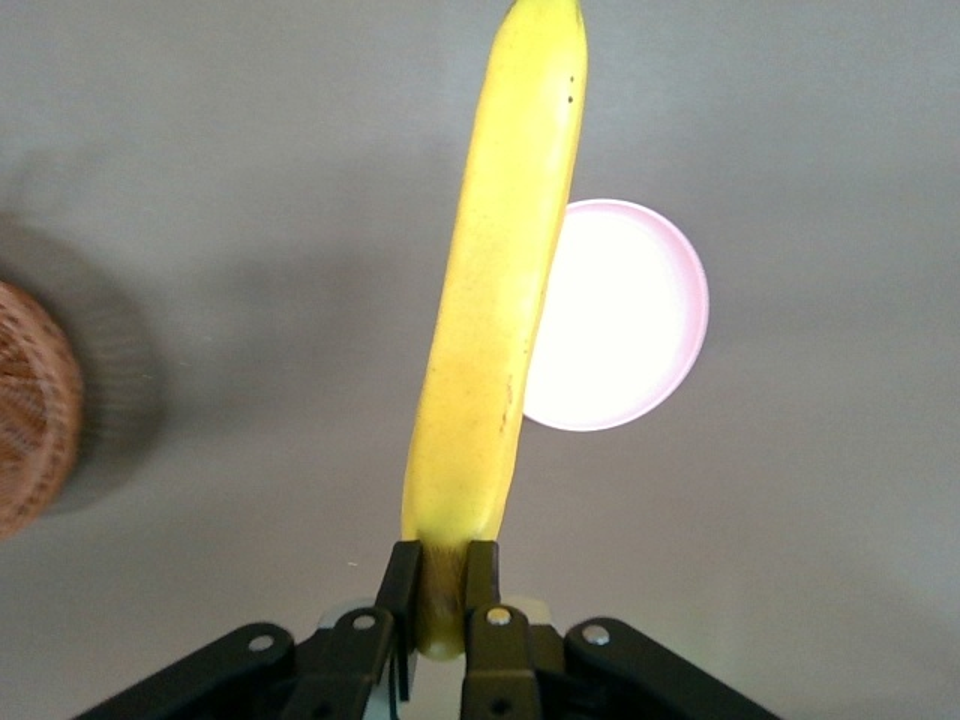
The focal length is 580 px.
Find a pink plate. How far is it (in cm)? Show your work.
Pixel: (638, 321)
Edge pixels: (601, 429), (647, 209)
Size in the image = sqrt((647 - 601)^2 + (429 - 209)^2) = 225 px
Physical size: about 19.2 cm
Distance = focal length * physical size / size in the image = 580 * 19.2 / 225 = 49.5 cm
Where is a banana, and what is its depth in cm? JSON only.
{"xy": [495, 300], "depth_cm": 14.3}
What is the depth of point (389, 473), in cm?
52.1
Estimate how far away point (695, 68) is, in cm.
45.1
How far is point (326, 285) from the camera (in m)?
0.464
